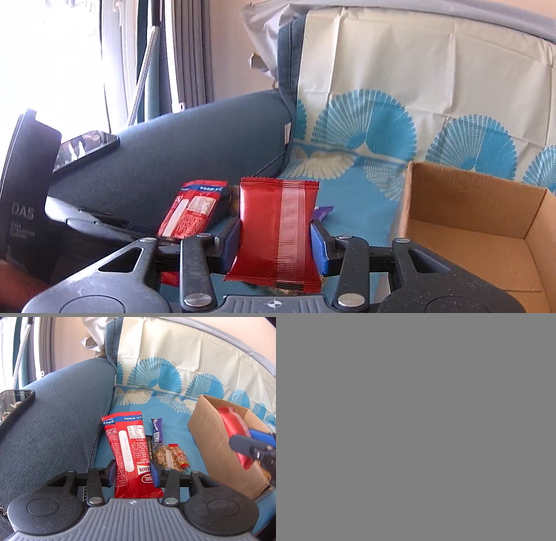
Compute the depth of the blue-patterned sofa cover at [174, 427] in camera coordinates.
It's roughly 41.5 cm from the lens.
Camera-to-surface at [121, 494] range?
Around 13.1 cm.
Taking 13 cm as the threshold, is the cardboard box at [212, 441] beyond it from the camera?
Yes
Compared with the long red packet at [130, 451], is the purple bar at [157, 430] closer to the camera?
No
